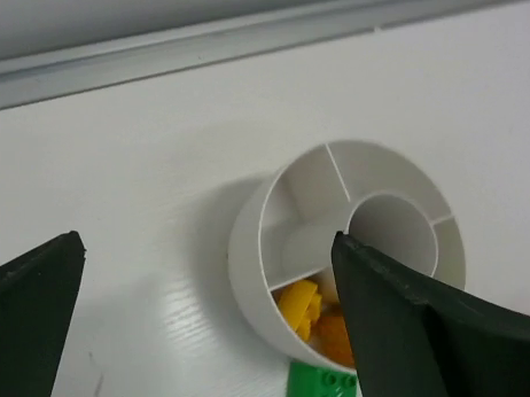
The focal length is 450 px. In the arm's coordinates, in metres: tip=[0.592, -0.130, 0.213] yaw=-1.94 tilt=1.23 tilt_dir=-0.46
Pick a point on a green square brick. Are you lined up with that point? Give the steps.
Green square brick: pixel (317, 389)
Spot straight below the gripper: (152, 303)
Gap right in the picture: about 0.120 m
Gap up in the picture: about -0.060 m
Picture right, in the arm's axes = (cos(yaw), sin(yaw)) = (cos(-1.94), sin(-1.94)) = (-0.361, -0.933)
Picture up, in the arm's axes = (-sin(yaw), cos(yaw)) = (0.933, -0.361)
Move = gap right * picture right + gap up * picture up = 0.120 * (-0.361, -0.933) + (-0.060) * (0.933, -0.361) = (-0.099, -0.090) m
New position = tip + move = (0.592, -0.130) + (-0.099, -0.090) = (0.493, -0.220) m
Distance to move = sqrt((-0.099)^2 + (-0.090)^2) = 0.134 m
Lined up (within 0.02 m)? 0.134 >= 0.02, so no
